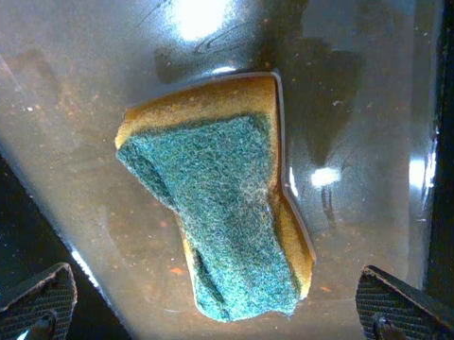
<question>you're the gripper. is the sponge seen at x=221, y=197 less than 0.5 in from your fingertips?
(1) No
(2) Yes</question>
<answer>(1) No</answer>
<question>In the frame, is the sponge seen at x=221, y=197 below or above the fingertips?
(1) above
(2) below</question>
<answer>(1) above</answer>
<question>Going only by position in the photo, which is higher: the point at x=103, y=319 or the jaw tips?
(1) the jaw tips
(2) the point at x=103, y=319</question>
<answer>(1) the jaw tips</answer>
